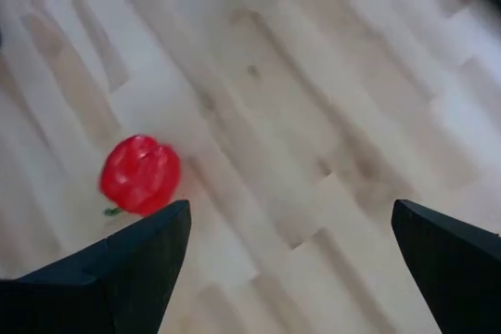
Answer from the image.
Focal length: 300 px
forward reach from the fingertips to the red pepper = 6.7 in
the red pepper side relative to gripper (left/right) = left
